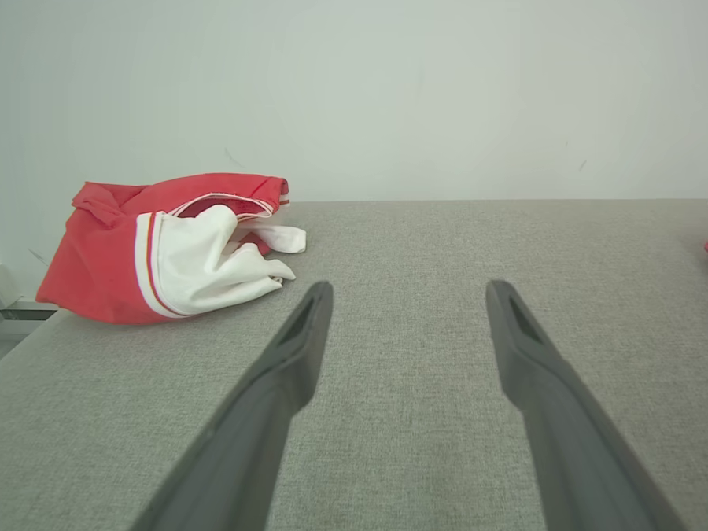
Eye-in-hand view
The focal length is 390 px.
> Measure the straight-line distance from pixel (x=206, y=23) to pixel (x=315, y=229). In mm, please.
About 397 millimeters.
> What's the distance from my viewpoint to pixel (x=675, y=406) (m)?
About 0.190 meters.
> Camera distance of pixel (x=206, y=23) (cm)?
About 59.3 centimeters.
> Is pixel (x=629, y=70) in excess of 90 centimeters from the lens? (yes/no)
No.
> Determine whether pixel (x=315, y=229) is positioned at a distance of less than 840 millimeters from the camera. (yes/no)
Yes.
